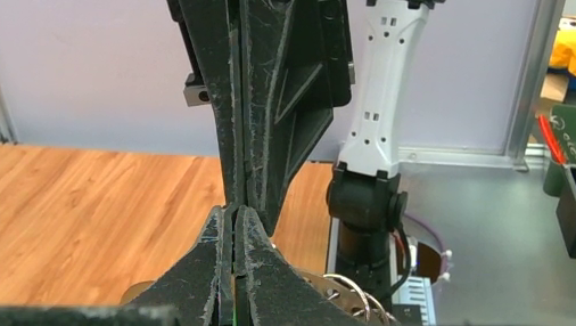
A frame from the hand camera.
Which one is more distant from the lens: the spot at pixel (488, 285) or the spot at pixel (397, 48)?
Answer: the spot at pixel (488, 285)
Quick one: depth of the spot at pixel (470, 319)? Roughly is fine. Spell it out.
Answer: five hundred ninety-three millimetres
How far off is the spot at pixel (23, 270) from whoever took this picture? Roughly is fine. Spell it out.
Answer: six hundred fifty-eight millimetres
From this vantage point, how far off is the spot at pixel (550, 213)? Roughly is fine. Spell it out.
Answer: seven hundred sixty millimetres
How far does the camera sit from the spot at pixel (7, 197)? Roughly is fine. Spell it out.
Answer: eight hundred six millimetres
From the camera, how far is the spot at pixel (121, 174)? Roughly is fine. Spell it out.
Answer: eight hundred sixty-four millimetres
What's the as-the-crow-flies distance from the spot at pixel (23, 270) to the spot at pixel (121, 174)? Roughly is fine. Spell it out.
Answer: two hundred fifty-four millimetres
